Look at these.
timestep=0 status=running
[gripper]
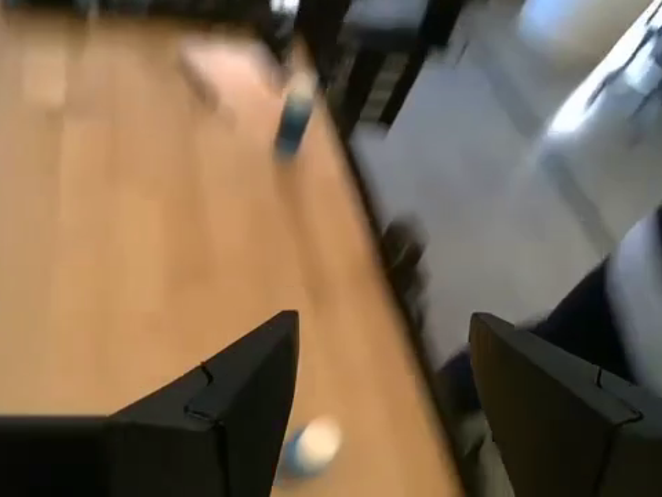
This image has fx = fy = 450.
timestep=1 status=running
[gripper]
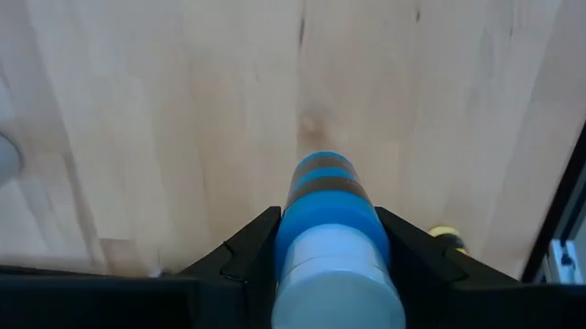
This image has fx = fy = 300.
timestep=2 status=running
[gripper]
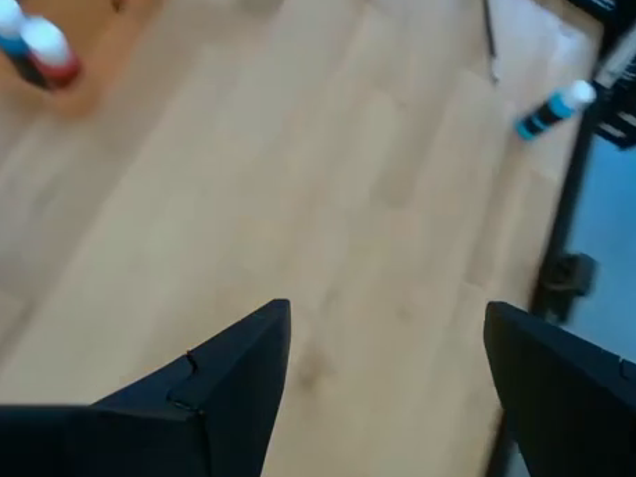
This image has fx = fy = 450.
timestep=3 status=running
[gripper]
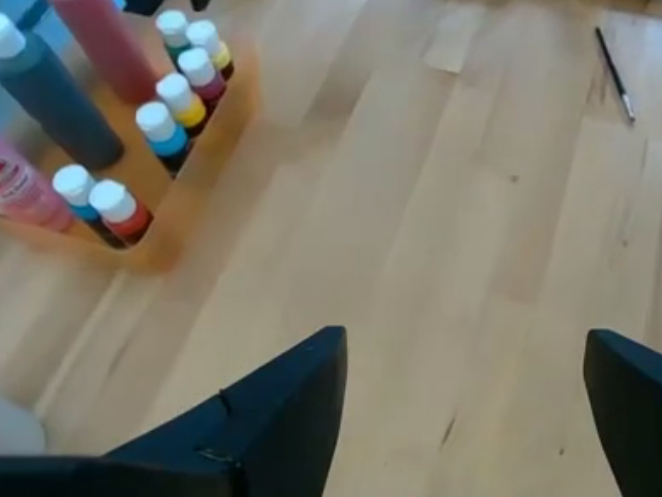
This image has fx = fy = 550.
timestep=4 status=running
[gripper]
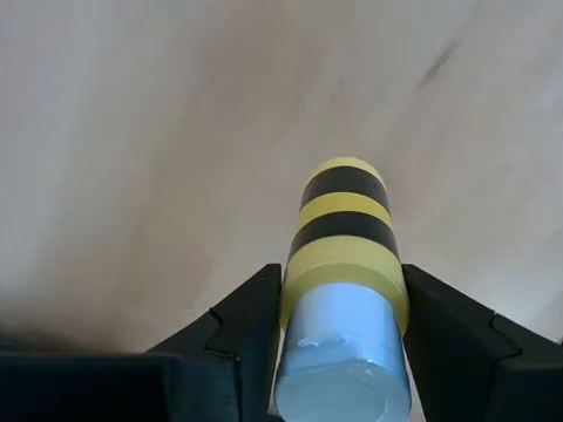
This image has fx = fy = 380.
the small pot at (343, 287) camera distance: 3.2 inches
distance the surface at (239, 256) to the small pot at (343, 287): 6.3 inches
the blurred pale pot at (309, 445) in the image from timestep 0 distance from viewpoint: 12.0 inches
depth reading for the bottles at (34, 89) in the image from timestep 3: 20.0 inches
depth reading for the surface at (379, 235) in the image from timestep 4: 3.8 inches
